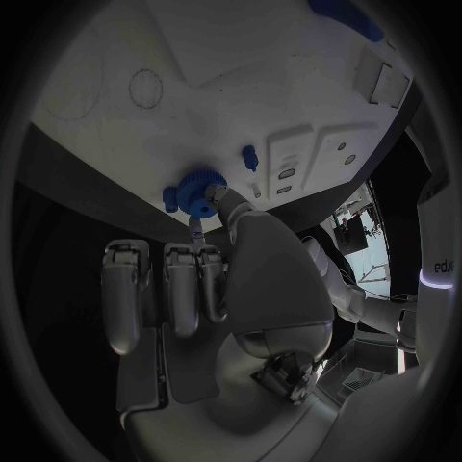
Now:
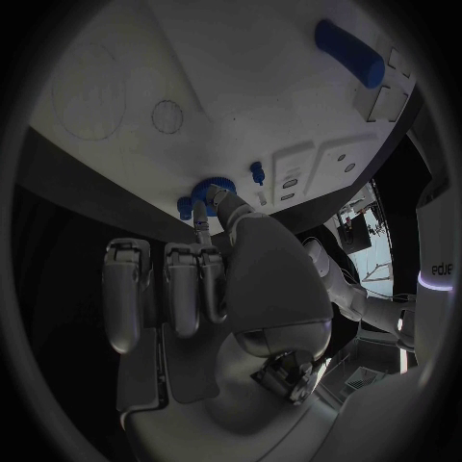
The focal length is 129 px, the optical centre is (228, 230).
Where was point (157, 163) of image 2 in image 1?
[137, 144]
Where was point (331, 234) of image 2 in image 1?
[327, 235]
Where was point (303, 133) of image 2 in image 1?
[301, 113]
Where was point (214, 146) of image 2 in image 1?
[199, 124]
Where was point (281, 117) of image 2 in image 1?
[275, 92]
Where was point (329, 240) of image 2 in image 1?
[326, 240]
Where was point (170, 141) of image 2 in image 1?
[150, 118]
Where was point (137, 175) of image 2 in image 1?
[117, 160]
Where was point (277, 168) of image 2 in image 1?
[272, 155]
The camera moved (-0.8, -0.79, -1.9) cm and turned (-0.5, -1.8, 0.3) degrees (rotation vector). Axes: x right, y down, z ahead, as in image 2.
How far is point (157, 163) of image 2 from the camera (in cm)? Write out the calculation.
Match in image 1: (137, 144)
Lens distortion: too large to triangulate
Estimated depth ≈ 10.6 cm
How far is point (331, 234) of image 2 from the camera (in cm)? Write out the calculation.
Match in image 1: (327, 235)
Lens distortion: too large to triangulate
Estimated depth ≈ 128.0 cm
